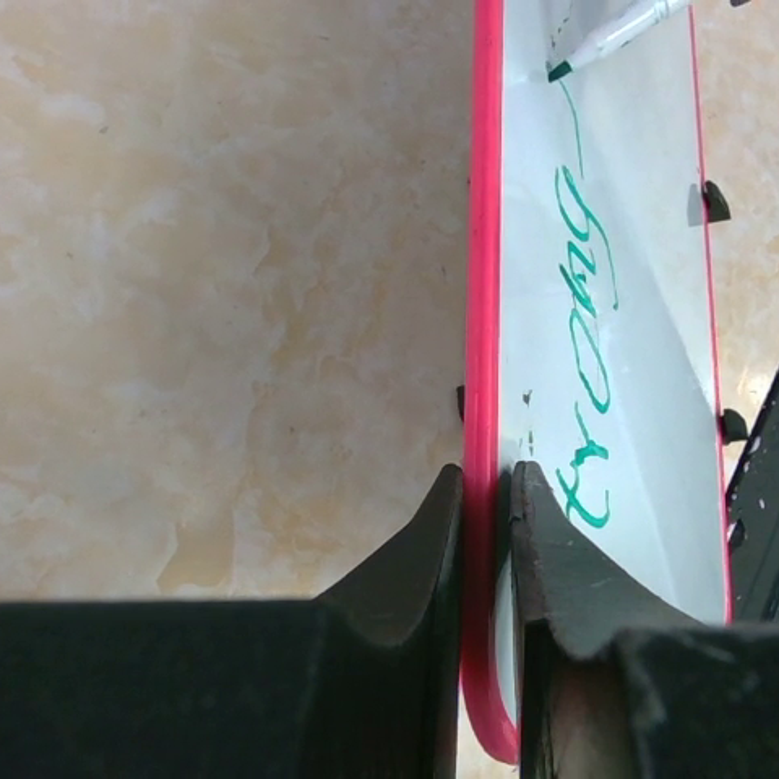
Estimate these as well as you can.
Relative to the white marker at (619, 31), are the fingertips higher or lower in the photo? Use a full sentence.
The fingertips are lower in the photo.

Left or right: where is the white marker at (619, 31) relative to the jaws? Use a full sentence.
To reach the white marker at (619, 31), the hand has to go right.

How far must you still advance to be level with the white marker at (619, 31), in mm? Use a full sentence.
Along the tool axis, the white marker at (619, 31) sits beyond the tool tip by 116 mm.

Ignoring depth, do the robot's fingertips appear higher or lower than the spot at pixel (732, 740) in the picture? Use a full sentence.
In the picture, the robot's fingertips appear higher than the spot at pixel (732, 740).

